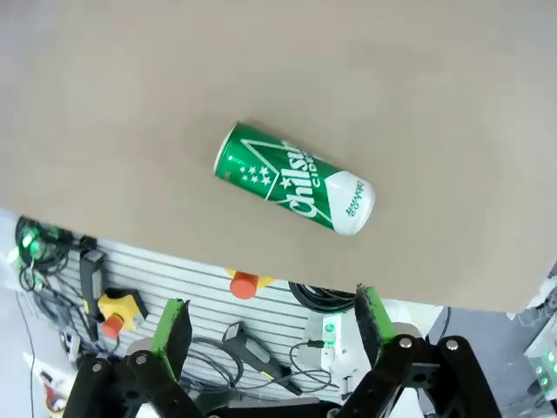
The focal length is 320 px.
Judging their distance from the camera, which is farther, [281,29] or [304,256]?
[304,256]

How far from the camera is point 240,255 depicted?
14.02 inches

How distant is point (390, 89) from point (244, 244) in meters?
0.219

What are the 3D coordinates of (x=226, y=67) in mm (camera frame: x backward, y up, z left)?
(-267, 139, 45)

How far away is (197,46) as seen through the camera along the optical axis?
0.264 metres

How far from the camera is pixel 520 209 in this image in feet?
0.776

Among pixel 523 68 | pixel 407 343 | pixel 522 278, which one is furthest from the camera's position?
pixel 522 278

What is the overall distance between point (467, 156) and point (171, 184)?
304mm

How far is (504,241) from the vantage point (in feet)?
0.837

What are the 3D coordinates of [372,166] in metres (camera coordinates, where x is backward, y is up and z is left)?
(-0.269, 0.046, -0.087)

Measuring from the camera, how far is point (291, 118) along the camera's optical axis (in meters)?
0.272

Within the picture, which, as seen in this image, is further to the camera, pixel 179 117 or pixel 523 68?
pixel 179 117

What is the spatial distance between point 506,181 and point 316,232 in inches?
7.65

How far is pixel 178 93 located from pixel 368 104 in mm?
183

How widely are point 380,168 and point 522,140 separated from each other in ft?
0.454

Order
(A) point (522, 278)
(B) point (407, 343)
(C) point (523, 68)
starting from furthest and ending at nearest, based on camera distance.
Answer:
1. (A) point (522, 278)
2. (C) point (523, 68)
3. (B) point (407, 343)

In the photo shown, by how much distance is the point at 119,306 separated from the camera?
0.419 metres

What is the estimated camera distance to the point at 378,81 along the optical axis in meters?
0.235

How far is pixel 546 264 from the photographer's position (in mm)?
246

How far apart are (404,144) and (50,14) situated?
1.565 feet

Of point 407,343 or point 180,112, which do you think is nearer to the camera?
point 407,343

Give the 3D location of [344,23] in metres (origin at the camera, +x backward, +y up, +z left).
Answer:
(-0.221, 0.160, -0.057)

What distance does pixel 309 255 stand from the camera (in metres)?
0.329
